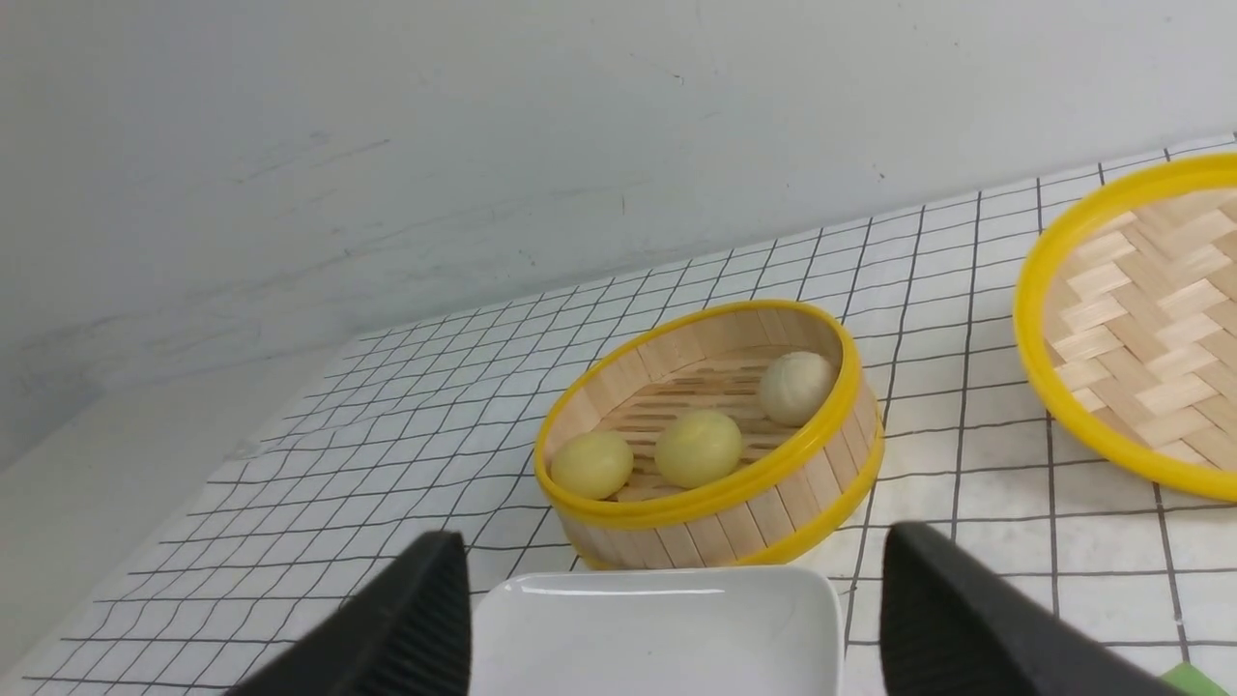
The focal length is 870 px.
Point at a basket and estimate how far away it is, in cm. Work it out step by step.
Position in the image: (735, 526)
Edges: (556, 509), (869, 386)
Size in pixels = sqrt((869 - 556)^2 + (509 - 386)^2) = 336 px
Physical size ≈ 20.4 cm
Depth = focal length * physical size / size in pixels = 870 * 20.4 / 336 = 52.8 cm
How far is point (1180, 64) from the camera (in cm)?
68.2
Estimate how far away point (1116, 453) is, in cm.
43.8
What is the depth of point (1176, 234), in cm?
51.3
